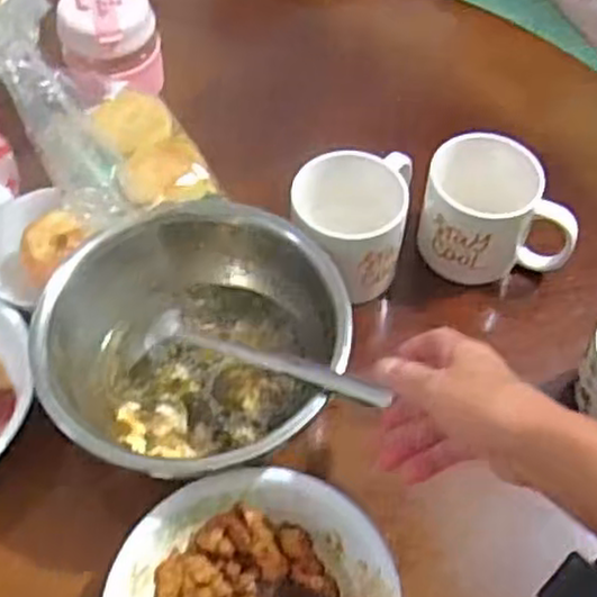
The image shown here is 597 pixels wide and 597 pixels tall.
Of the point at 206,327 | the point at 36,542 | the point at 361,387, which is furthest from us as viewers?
the point at 206,327

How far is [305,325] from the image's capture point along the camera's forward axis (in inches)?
25.74

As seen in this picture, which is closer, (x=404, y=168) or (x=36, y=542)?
(x=36, y=542)

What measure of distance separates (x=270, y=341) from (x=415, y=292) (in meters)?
0.175

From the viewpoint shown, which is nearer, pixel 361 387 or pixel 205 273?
pixel 361 387

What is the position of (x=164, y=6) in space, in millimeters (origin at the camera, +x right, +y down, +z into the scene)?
(-171, -375, 1038)

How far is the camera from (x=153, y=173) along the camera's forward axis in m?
0.637

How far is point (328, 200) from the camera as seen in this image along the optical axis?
63.8 cm

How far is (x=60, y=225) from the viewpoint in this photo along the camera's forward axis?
659 mm

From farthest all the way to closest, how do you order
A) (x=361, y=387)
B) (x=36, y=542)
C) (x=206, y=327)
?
(x=206, y=327) > (x=36, y=542) > (x=361, y=387)

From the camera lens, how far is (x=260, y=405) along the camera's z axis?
0.616 meters

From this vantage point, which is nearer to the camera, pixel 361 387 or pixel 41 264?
pixel 361 387

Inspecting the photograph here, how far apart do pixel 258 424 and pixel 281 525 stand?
0.267 ft

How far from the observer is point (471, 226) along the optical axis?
25.46 inches

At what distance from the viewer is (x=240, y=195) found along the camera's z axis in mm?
811

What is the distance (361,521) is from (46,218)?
349 mm

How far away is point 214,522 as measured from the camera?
0.551 metres

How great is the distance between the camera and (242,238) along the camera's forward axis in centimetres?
65.3

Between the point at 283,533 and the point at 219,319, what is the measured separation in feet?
0.618

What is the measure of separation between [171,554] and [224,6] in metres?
0.731

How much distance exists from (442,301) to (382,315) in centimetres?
5.7

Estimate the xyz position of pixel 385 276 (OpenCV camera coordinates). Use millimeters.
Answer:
(72, -19, 669)

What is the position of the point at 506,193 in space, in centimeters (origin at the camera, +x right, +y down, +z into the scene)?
(16.7, -8.4, 64.5)
